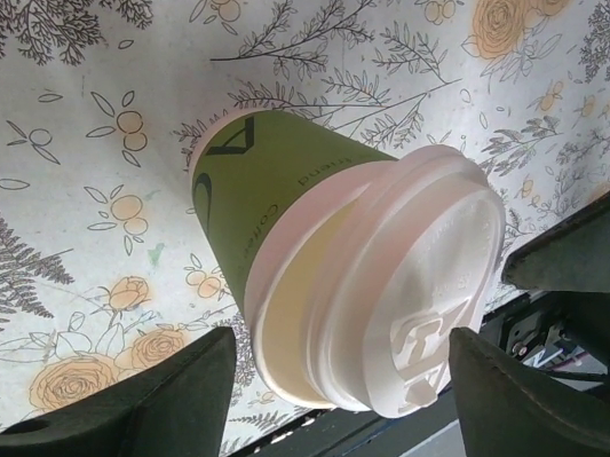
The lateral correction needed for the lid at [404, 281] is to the right.
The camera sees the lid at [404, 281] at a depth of 0.133 m.
